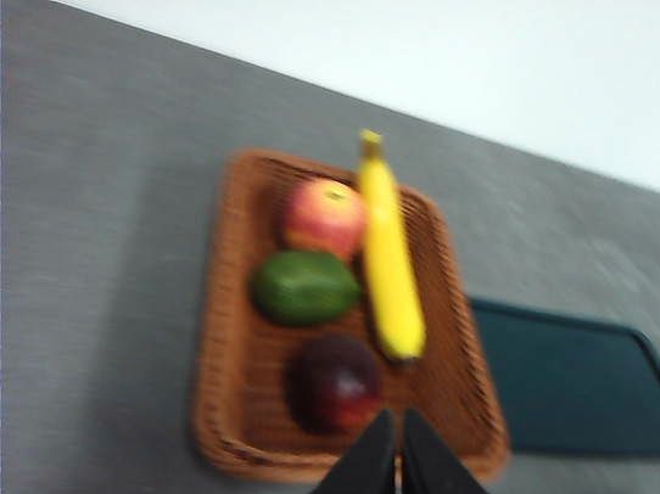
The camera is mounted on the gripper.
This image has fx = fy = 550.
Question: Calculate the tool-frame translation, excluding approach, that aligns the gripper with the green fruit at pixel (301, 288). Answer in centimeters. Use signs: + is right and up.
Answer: (-6.9, -6.2)

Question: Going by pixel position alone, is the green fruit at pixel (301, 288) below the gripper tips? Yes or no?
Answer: no

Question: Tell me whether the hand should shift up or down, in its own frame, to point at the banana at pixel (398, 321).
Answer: down

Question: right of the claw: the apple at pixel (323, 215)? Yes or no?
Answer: no

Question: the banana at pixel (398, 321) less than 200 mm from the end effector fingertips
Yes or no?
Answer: no

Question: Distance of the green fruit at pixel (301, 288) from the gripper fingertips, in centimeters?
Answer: 27.4

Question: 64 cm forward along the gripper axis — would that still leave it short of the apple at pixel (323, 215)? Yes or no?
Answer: no

